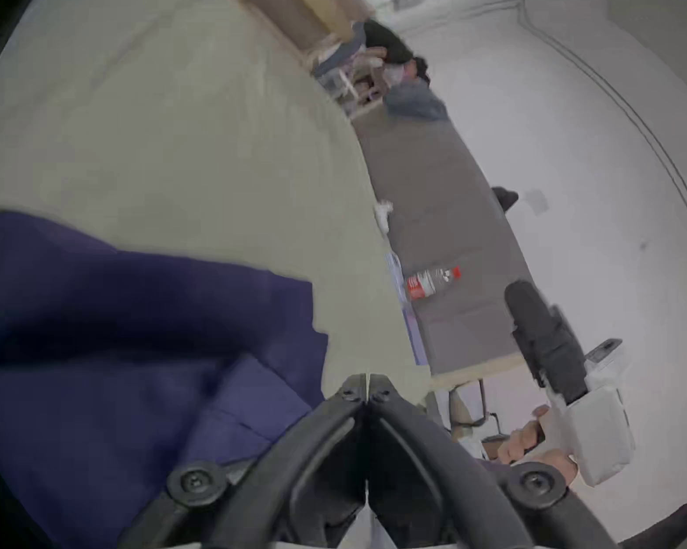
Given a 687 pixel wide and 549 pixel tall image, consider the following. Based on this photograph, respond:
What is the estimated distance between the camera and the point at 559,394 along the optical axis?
0.463 ft

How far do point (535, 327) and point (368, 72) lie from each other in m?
3.023

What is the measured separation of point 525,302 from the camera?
0.189 meters

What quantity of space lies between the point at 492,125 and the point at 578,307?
1.858m

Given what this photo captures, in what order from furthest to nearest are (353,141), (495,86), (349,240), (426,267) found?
(495,86) → (353,141) → (426,267) → (349,240)

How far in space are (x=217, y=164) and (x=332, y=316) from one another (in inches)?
10.43

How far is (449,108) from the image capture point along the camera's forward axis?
2157mm

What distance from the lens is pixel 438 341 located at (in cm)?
67.6

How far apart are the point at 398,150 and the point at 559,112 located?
2320 millimetres

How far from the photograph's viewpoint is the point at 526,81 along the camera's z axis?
1695 millimetres

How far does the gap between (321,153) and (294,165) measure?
0.544ft

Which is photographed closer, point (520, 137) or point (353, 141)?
point (353, 141)

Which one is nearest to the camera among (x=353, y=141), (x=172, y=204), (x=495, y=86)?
(x=172, y=204)

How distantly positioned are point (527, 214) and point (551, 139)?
2.924ft

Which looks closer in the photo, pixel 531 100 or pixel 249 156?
pixel 249 156

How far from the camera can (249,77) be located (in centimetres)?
37.2

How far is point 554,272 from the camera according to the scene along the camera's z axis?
4.645ft

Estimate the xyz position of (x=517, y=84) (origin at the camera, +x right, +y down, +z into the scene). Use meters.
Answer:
(1.843, -2.133, 1.751)

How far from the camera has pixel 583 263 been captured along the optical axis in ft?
4.230

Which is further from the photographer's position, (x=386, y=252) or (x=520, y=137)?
(x=520, y=137)

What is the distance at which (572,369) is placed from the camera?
0.463 ft

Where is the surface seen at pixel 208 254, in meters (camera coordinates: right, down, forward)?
(-0.133, -0.020, 0.225)

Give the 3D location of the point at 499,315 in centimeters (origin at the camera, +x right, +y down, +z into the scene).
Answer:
(42.8, 11.5, 59.2)
